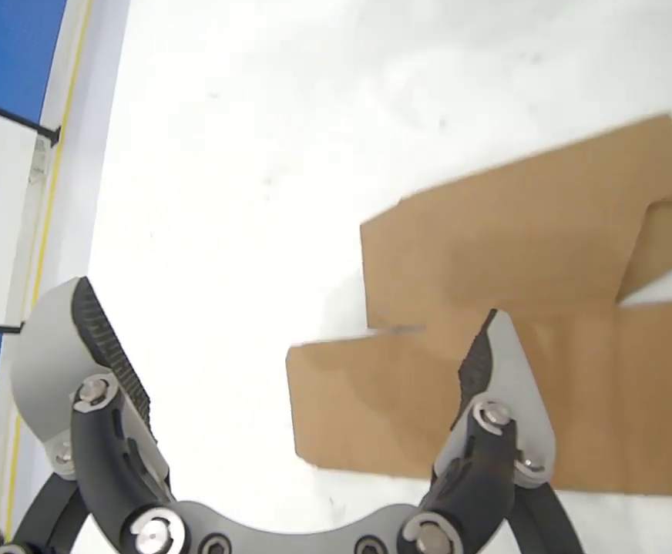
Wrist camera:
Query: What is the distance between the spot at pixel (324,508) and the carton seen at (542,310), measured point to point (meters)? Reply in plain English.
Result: Straight-line distance, the spot at pixel (324,508) to the carton seen at (542,310): 0.172 meters.
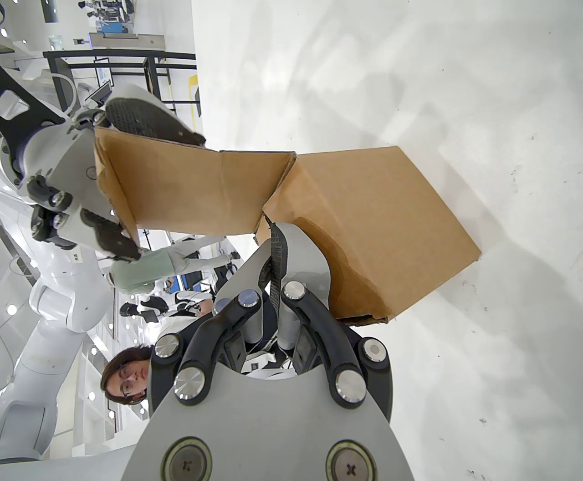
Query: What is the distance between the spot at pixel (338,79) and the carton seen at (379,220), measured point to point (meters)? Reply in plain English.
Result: Straight-line distance, the spot at pixel (338,79) to the carton seen at (379,220): 0.127 meters.
